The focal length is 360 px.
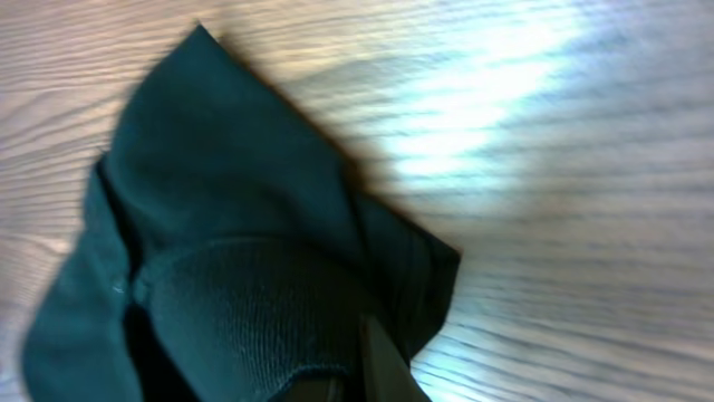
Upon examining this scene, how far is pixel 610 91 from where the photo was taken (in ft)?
0.455

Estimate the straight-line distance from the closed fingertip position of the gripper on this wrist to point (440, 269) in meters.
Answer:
0.089

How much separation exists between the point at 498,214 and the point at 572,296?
0.047 meters

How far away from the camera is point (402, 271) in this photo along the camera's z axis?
0.165 meters

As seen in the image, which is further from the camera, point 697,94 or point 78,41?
point 78,41

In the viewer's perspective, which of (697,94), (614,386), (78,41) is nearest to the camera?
(697,94)

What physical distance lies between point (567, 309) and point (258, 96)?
18.1cm

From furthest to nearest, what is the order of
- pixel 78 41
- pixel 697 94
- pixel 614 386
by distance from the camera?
1. pixel 78 41
2. pixel 614 386
3. pixel 697 94

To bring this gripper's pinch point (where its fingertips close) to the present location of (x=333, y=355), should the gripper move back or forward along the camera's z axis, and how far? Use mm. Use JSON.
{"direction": "back", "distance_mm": 27}

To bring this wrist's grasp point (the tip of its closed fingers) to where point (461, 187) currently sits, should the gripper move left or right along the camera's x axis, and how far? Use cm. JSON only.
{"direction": "right", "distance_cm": 5.0}

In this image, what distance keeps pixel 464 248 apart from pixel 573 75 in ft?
0.280

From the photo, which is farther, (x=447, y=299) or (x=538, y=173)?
(x=447, y=299)

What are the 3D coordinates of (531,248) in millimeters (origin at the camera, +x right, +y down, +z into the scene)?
(79, 22, 159)

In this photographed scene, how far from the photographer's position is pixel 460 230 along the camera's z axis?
17.0 centimetres

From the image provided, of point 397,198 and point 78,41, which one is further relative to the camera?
point 78,41

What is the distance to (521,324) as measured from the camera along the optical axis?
16.6 centimetres

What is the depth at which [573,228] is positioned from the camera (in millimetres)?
151

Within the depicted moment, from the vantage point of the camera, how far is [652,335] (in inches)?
5.77

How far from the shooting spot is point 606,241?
0.484 ft

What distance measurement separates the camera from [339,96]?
7.21 inches

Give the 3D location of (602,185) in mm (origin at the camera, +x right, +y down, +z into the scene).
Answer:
(101, -5, 145)

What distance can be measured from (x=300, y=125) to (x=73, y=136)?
20.8cm

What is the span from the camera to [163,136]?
186mm

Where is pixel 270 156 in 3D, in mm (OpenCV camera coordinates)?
(-41, -21, 180)

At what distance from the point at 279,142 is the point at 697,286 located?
186 millimetres

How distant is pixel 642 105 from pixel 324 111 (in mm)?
135

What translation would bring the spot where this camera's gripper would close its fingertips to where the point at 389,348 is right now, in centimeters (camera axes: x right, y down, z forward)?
(0.7, -0.6, -2.4)
